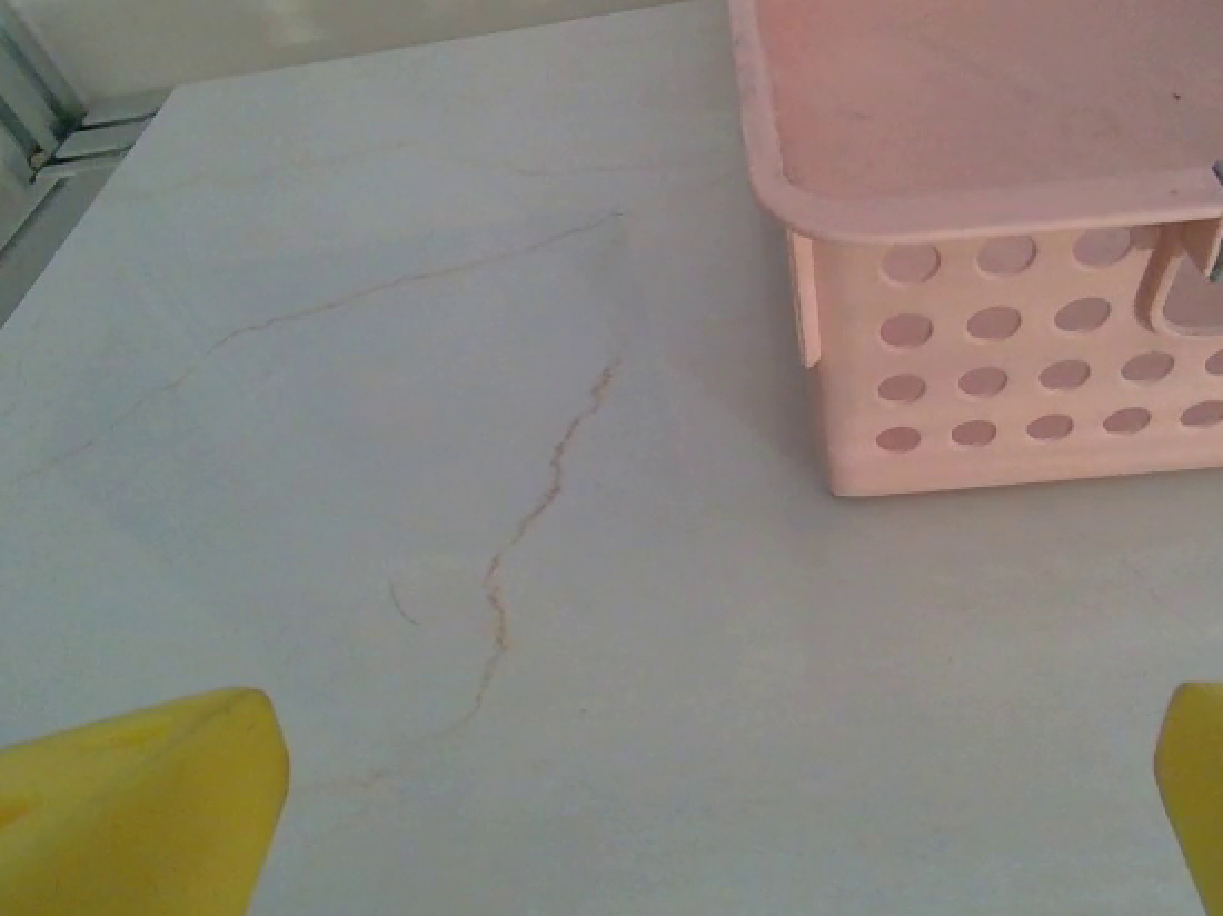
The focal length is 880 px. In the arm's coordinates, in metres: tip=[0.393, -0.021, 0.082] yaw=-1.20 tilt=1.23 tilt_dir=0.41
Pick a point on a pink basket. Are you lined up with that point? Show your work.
Pink basket: pixel (1059, 207)
Going straight down, the gripper lands at: (767, 909)
Gap right in the image ≈ 0.051 m
Gap up in the image ≈ 0.063 m
Image right, in the arm's axes = (cos(yaw), sin(yaw)) = (cos(-1.20), sin(-1.20)) = (0.362, -0.932)
Image up, in the arm's axes = (-sin(yaw), cos(yaw)) = (0.932, 0.362)
Move = gap right × image right + gap up × image up = 0.051 × (0.362, -0.932) + 0.063 × (0.932, 0.362) = (0.077, -0.025) m
Target = tip + move = (0.393, -0.021) + (0.077, -0.025) = (0.470, -0.046) m
Distance to move = √(0.077² + (-0.025)²) = 0.081 m
Lined up (within 0.02 m)? 0.081 ≥ 0.02, so no
